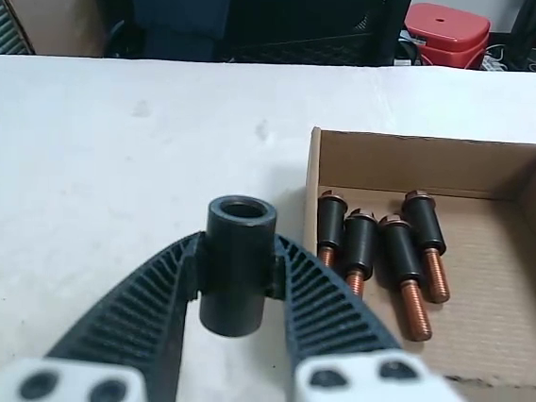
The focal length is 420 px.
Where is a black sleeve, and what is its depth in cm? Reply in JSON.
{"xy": [239, 226], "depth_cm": 11.9}
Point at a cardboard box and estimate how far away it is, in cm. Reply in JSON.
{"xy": [473, 163], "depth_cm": 27.3}
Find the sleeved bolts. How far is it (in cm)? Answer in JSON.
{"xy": [359, 245], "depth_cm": 24.1}
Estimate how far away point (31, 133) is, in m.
0.36
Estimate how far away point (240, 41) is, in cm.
63.7
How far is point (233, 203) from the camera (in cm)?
13.5
